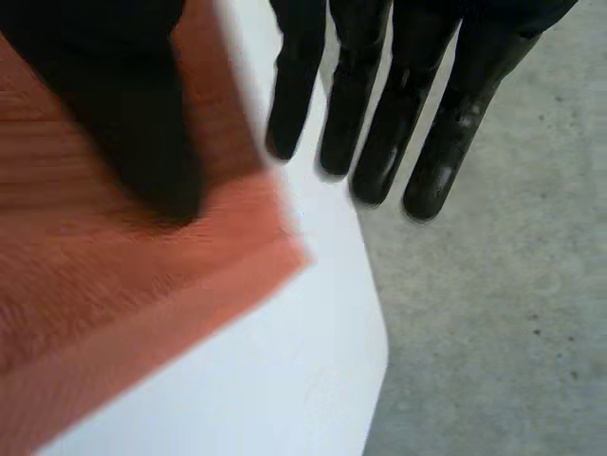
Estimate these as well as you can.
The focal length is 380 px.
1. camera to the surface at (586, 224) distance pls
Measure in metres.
0.474
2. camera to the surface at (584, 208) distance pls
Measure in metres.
0.471
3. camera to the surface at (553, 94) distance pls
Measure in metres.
0.457
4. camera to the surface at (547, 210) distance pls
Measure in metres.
0.486
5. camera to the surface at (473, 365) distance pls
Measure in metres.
0.564
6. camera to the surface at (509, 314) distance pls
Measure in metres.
0.530
